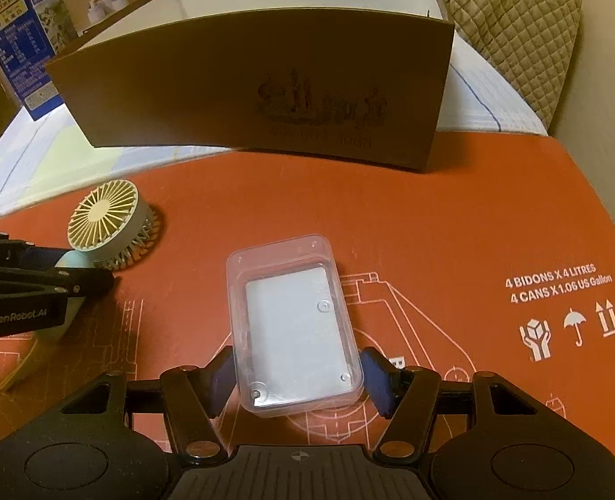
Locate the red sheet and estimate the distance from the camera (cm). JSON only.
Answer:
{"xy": [478, 216], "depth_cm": 21.1}

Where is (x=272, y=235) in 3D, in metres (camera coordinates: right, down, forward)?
(-0.023, -0.010, 0.215)

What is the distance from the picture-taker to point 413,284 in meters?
0.187

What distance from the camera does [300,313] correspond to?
148mm

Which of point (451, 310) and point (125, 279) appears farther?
point (125, 279)

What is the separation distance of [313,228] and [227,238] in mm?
58

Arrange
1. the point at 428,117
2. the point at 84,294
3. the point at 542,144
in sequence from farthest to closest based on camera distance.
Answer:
1. the point at 542,144
2. the point at 428,117
3. the point at 84,294

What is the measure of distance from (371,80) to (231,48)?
9.0 cm

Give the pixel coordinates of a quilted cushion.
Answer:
[513,25]

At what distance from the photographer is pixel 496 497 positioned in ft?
0.122

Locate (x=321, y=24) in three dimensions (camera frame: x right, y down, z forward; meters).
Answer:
(0.009, -0.127, 0.156)

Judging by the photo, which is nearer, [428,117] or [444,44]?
[444,44]

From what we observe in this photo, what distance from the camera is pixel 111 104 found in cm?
23.9

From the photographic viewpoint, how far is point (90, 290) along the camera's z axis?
0.173 metres

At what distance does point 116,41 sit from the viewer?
0.179m

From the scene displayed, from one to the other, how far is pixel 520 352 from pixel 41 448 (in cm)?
21.2

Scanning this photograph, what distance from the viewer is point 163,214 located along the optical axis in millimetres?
235

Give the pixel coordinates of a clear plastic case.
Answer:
(292, 322)

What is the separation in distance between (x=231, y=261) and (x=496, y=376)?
13.0 centimetres

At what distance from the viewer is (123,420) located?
5.9cm
